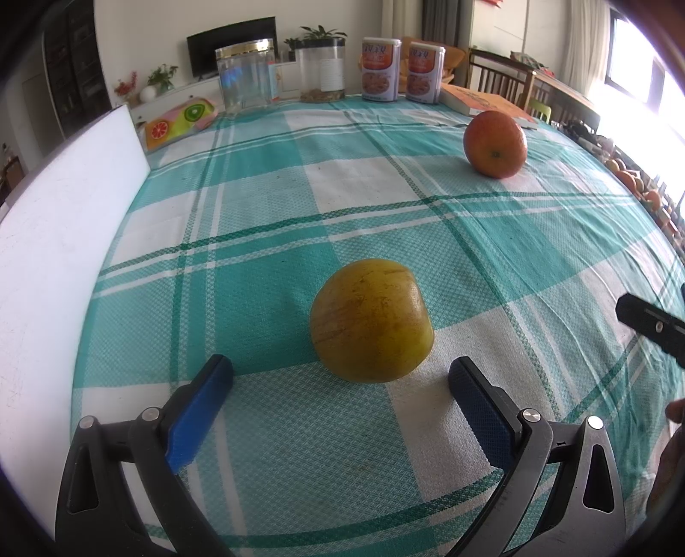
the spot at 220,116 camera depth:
334 millimetres
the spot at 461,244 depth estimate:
156 millimetres
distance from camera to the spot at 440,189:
195 millimetres
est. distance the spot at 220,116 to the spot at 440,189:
364 millimetres
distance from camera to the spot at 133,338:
117 millimetres
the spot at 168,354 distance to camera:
113 millimetres
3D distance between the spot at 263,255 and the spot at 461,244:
124 millimetres
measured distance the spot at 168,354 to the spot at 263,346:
54 millimetres
